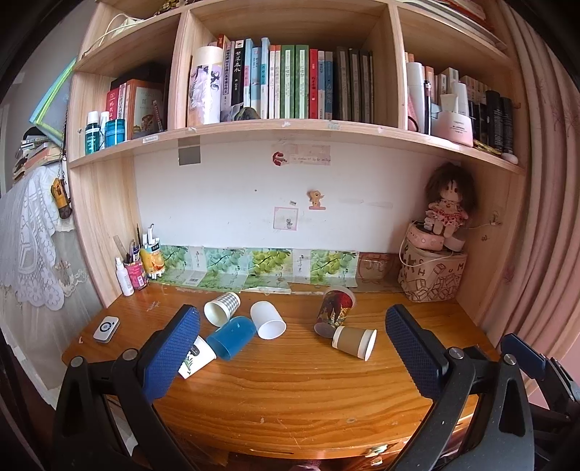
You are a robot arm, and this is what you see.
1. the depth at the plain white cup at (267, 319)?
47.2 cm
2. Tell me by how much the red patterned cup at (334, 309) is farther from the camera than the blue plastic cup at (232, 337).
7.0 cm
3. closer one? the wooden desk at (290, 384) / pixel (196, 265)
the wooden desk at (290, 384)
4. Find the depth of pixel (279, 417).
29.8 cm
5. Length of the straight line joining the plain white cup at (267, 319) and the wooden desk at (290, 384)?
15.5 cm
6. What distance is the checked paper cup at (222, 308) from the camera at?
49.1 cm
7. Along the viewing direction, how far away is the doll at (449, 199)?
51.8 cm
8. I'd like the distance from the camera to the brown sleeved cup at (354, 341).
41.1 cm
